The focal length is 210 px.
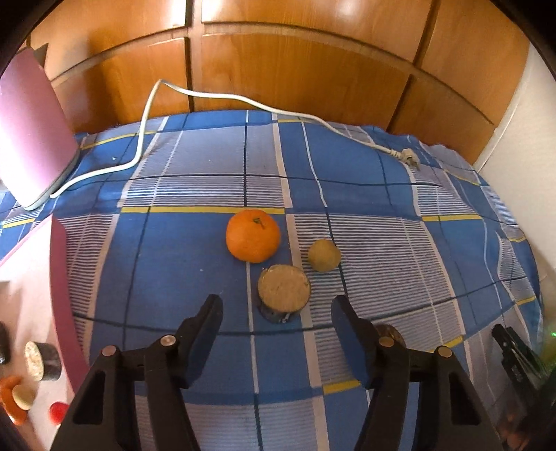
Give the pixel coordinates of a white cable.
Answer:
(243, 100)

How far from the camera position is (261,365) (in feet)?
0.400

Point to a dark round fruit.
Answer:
[389, 333]

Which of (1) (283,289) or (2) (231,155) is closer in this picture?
(1) (283,289)

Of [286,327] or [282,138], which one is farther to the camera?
[282,138]

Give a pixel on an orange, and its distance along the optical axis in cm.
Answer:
[253, 235], 14.4 cm

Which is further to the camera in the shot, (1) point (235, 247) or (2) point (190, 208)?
(2) point (190, 208)

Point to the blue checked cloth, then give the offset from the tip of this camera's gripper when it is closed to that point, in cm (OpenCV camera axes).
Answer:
(173, 260), offset (-8.0, -2.0, 2.3)

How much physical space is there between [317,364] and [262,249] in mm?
89

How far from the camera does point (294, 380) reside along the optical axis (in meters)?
0.118

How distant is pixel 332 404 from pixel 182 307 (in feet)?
0.408

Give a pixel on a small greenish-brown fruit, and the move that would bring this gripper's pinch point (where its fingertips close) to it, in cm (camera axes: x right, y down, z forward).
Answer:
(324, 255), offset (3.5, -2.5, 2.3)

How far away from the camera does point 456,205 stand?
21.3 cm

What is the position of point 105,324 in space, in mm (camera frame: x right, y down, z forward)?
(-128, 62, 113)

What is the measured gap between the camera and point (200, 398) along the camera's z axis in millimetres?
102

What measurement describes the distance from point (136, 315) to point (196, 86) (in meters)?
0.335

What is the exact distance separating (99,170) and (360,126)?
43.1 centimetres

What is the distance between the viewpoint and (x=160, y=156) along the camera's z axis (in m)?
0.216

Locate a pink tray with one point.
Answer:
(31,277)

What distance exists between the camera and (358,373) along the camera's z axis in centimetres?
6.1

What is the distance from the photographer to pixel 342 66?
246 mm

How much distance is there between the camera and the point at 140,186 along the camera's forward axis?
0.613 feet

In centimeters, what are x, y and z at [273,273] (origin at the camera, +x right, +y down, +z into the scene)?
(-0.2, 2.0, 13.5)
